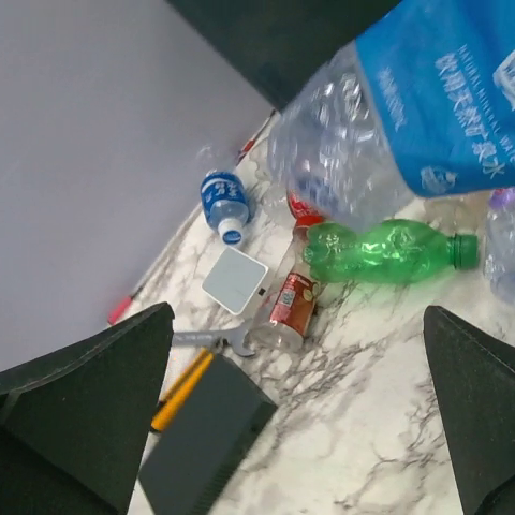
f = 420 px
Which direction in the camera image, right or left, would you advise sending the gripper so it ends up farther from the blue label @ (481, 107)?
left
If a gripper meant to grasp the rightmost of the green bottle @ (400, 251) or the red label @ (293, 310) in the image slipped onto the other one, which did it end up grasping?
the red label
If the image were mirrored left-to-right, which side would the red label @ (293, 310) be on relative to the green bottle @ (400, 251), left or right?
right
